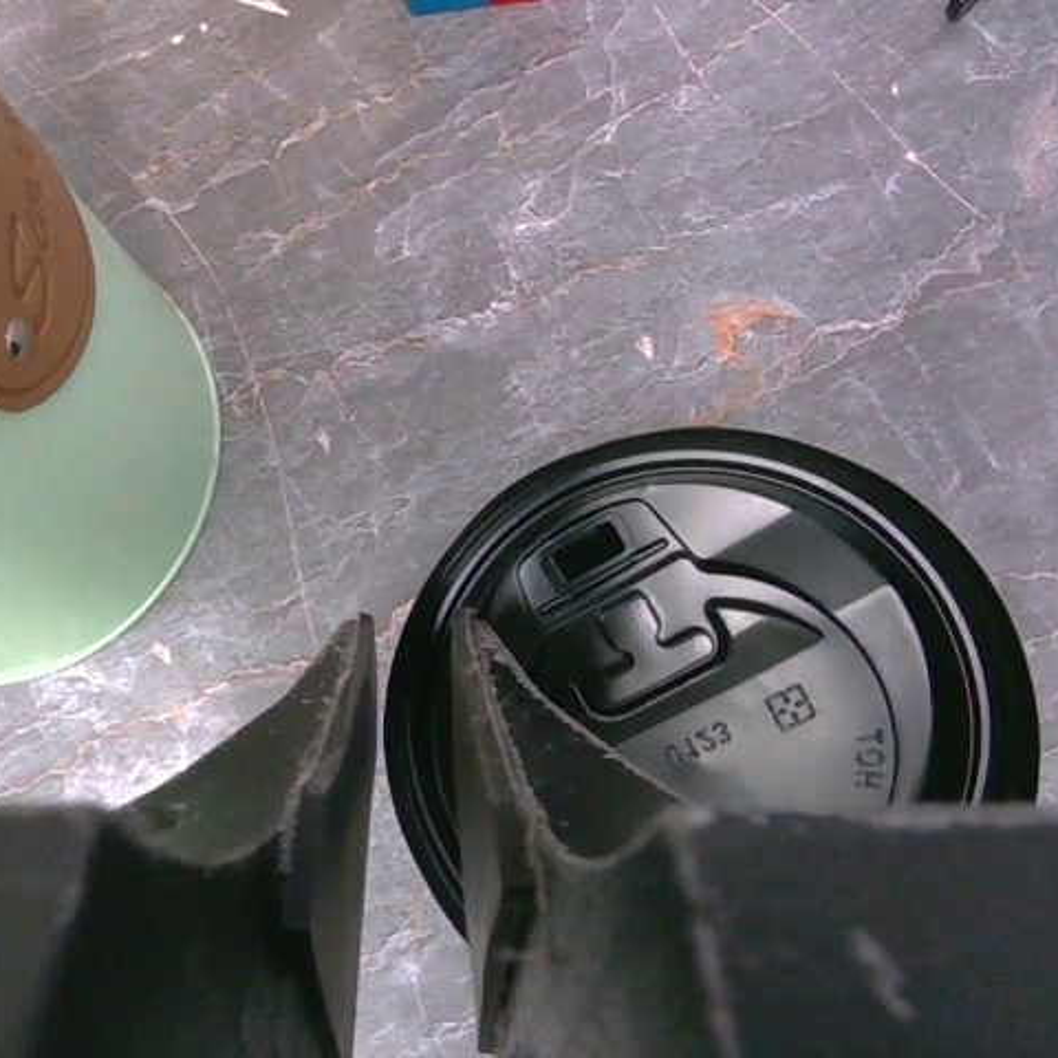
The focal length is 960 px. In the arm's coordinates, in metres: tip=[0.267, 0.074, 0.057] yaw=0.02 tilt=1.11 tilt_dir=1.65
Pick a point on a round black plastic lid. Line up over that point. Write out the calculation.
Round black plastic lid: pixel (741, 607)
Spot straight below the gripper: (428, 652)
Offset right in the image ~ 0.054 m
Offset up in the image ~ 0.007 m
Image right, in the arm's axes = (cos(yaw), sin(yaw)) = (cos(0.02), sin(0.02)) = (1.000, 0.020)
Image up, in the arm's axes = (-sin(yaw), cos(yaw)) = (-0.020, 1.000)
Move = offset right * image right + offset up * image up = 0.054 * (1.000, 0.020) + 0.007 * (-0.020, 1.000) = (0.054, 0.008) m
Target = tip + move = (0.267, 0.074) + (0.054, 0.008) = (0.321, 0.082) m
Length of the move = sqrt(0.054**2 + 0.008**2) = 0.055 m
Lined up to begin with (within 0.02 m)? 0.055 >= 0.02, so no
